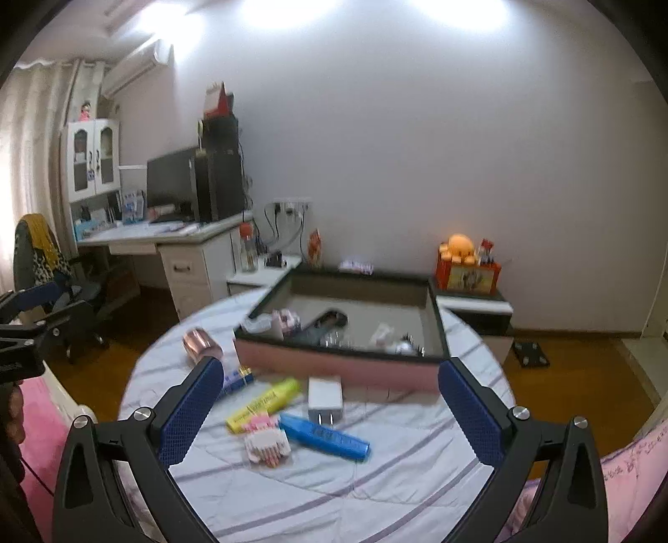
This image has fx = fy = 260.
1. What's the depth to the red box at column 466, row 267? Reply in plain English.
Roughly 1.131 metres from the viewpoint.
2. camera distance: the blue highlighter at column 324, row 437 less than the point at column 112, row 235? Write 1 for yes and 0 for no.
1
3. Seen from the camera, which is farther off, the yellow highlighter at column 263, row 403 or the rose-gold cylinder at column 201, row 345? Reply in plain English.
The rose-gold cylinder, it's more distant.
4. For this image, determine the depth of the striped white cloth at column 317, row 493. Reply in plain English.
That's 0.175 metres.
5. I'd like the distance from the camera to the slim blue-and-white box at column 237, row 380. Reply in plain English.
Looks like 0.292 metres.
6. Looking at this photo, what's the depth of the white charger at column 325, row 399? Reply in plain English.
Around 0.266 metres.
7. What's the camera's distance to the pink open box at column 334, row 364? Reply in plain English.
About 0.299 metres.
